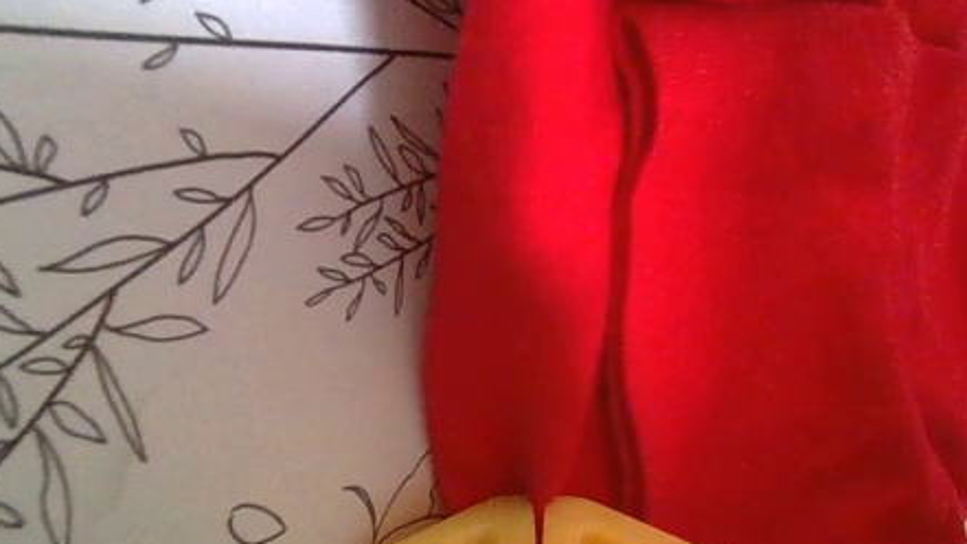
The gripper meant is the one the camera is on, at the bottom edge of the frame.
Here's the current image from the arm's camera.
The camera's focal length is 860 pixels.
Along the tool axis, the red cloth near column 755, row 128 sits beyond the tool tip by 3 centimeters.
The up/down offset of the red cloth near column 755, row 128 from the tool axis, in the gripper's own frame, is 4 centimeters up.
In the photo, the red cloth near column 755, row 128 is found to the right of the gripper.
